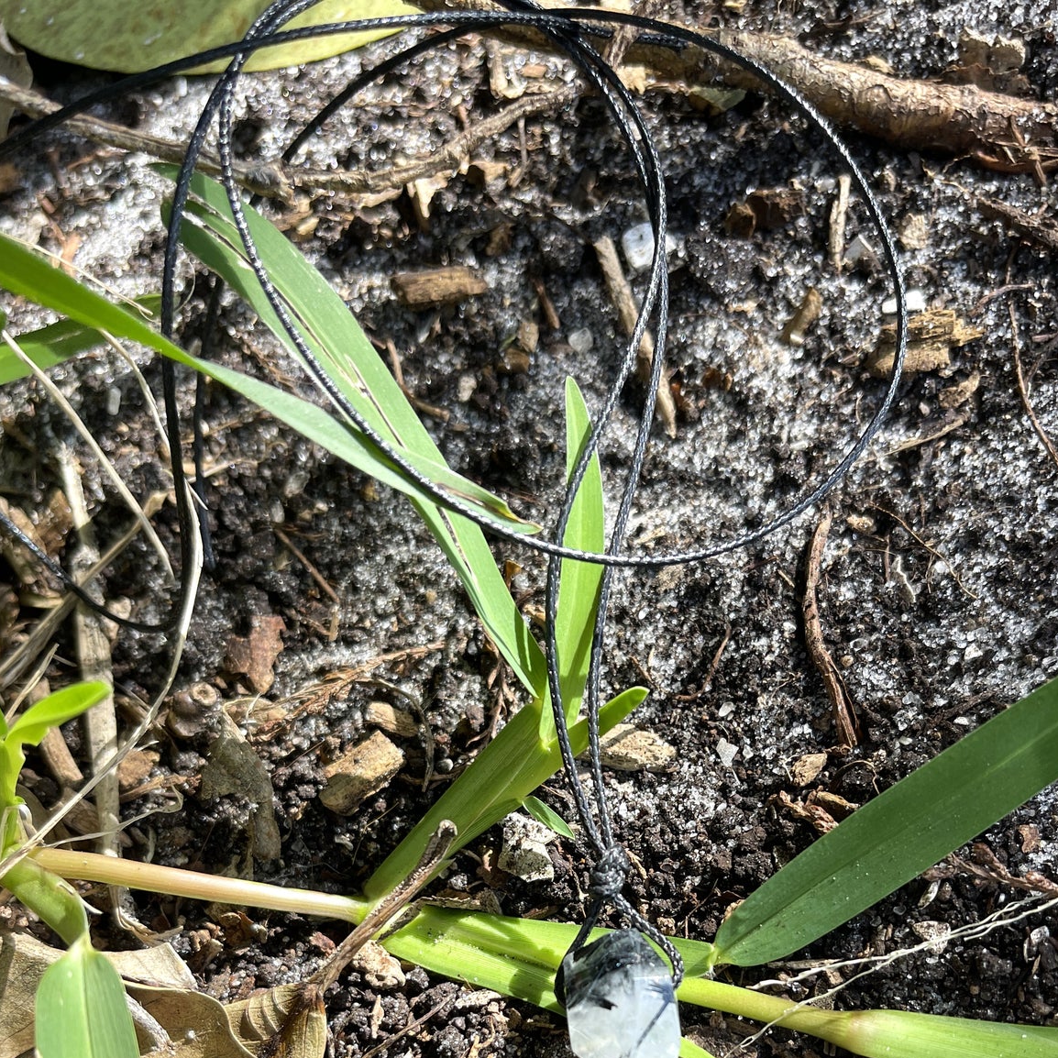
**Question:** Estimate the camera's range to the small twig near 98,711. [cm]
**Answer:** 20.8 centimetres

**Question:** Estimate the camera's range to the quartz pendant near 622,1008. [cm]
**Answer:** 17.4 centimetres

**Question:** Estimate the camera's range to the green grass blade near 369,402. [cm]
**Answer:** 18.9 centimetres

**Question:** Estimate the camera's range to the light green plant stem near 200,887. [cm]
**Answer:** 19.4 centimetres

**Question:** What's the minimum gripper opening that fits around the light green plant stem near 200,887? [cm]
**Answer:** 0.3 centimetres

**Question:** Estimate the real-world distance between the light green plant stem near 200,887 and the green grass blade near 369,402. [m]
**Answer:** 0.066 metres

